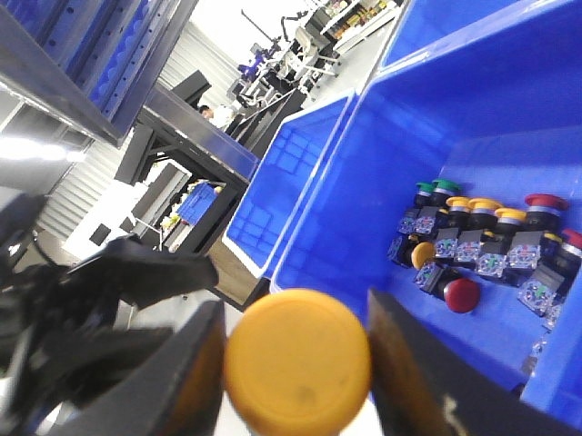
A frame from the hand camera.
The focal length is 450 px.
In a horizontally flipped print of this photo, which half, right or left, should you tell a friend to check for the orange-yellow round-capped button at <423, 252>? left
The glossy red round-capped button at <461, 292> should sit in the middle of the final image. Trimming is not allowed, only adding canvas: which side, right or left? right
